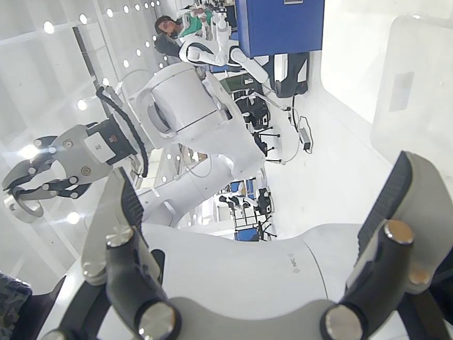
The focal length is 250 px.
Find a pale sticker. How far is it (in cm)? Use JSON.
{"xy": [402, 90], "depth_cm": 38.1}
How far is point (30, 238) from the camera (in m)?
3.301
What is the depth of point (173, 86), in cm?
34.7
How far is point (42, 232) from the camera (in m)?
3.496
